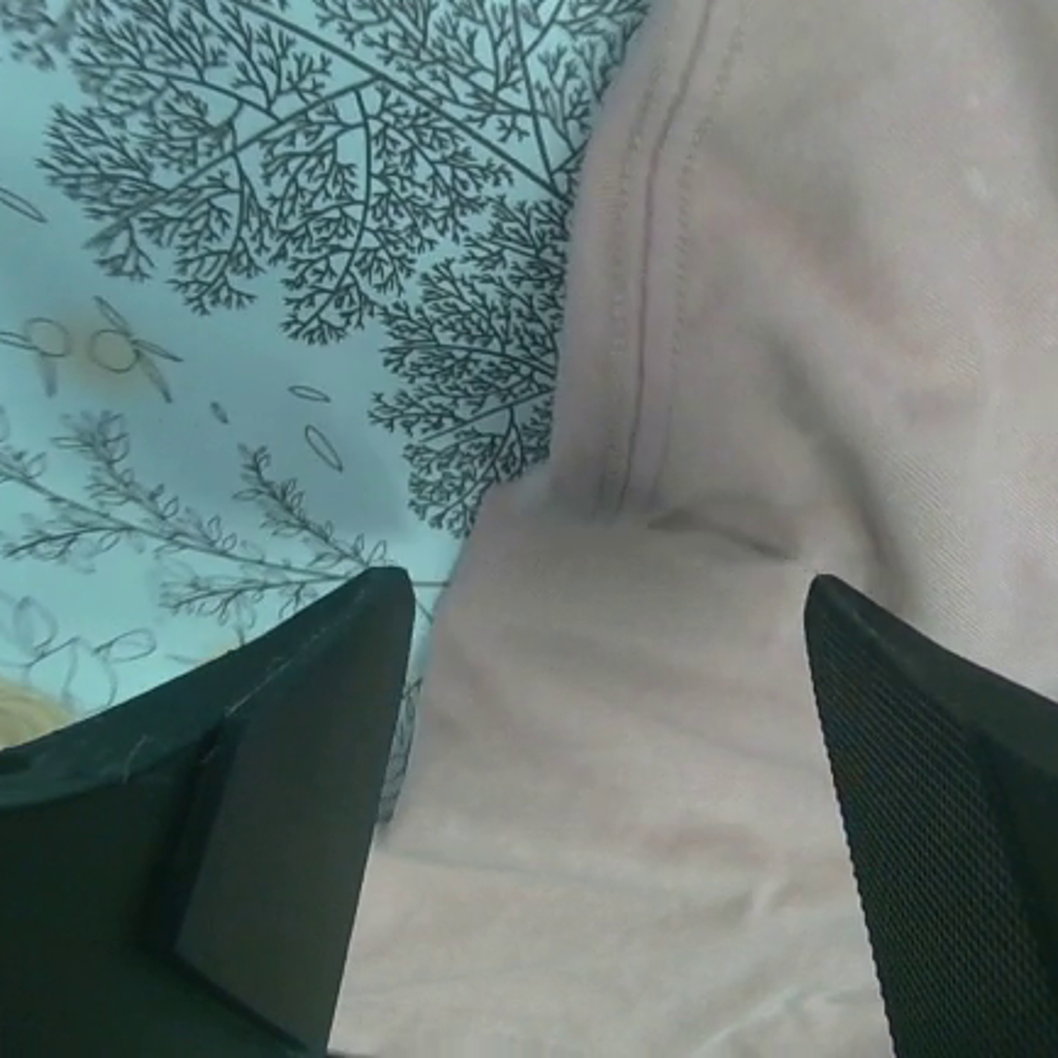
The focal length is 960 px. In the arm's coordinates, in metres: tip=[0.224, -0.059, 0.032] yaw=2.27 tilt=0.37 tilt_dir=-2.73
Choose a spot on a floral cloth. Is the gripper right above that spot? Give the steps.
Floral cloth: at (213, 160)
Spot straight below the gripper: (590, 538)
Gap right in the picture ≈ -0.050 m
Gap up in the picture ≈ 0.063 m
Picture right, in the arm's axes = (cos(yaw), sin(yaw)) = (cos(2.27), sin(2.27)) = (-0.644, 0.765)
Picture up, in the arm's axes = (-sin(yaw), cos(yaw)) = (-0.765, -0.644)
Move = gap right · picture right + gap up · picture up = -0.050 · (-0.644, 0.765) + 0.063 · (-0.765, -0.644) = (-0.016, -0.079) m
New position = tip + move = (0.224, -0.059) + (-0.016, -0.079) = (0.208, -0.138) m
Distance to move = √((-0.016)² + (-0.079)²) = 0.081 m
Lined up (within 0.02 m)? 0.081 ≥ 0.02, so no
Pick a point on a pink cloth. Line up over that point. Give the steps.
Pink cloth: at (988, 306)
Spot straight below the gripper: (590, 538)
Gap right in the picture ≈ 0.060 m
Gap up in the picture ≈ 0.041 m
Picture right, in the arm's axes = (cos(yaw), sin(yaw)) = (cos(2.27), sin(2.27)) = (-0.644, 0.765)
Picture up, in the arm's axes = (-sin(yaw), cos(yaw)) = (-0.765, -0.644)
Move = gap right · picture right + gap up · picture up = 0.060 · (-0.644, 0.765) + 0.041 · (-0.765, -0.644) = (-0.070, 0.019) m
New position = tip + move = (0.224, -0.059) + (-0.070, 0.019) = (0.154, -0.040) m
Distance to move = √((-0.070)² + 0.019²) = 0.073 m
Lined up before moving (within 0.02 m)? 0.073 ≥ 0.02, so no
